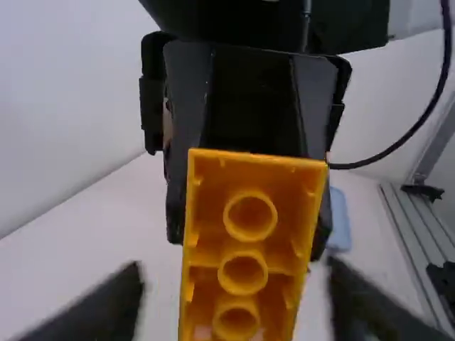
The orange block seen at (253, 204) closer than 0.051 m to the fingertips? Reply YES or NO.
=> YES
